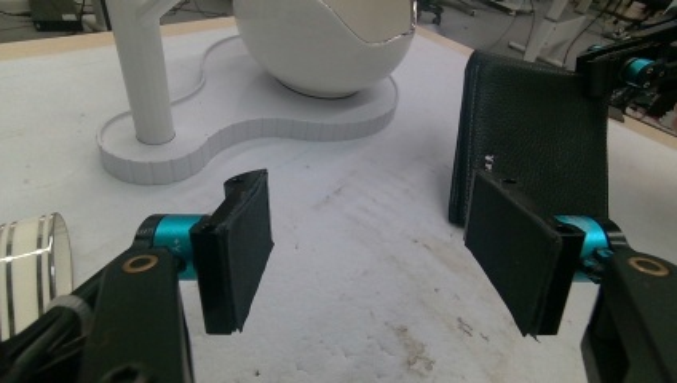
The surface at 556,106 is at a depth of 0.219 m.
In this image, the depth of the wallet at 527,136 is roughly 0.216 m.
As for the surface at 492,50 and the surface at 510,203, the farther away is the surface at 492,50.
The camera is separated from the surface at 323,118 by 0.247 m.
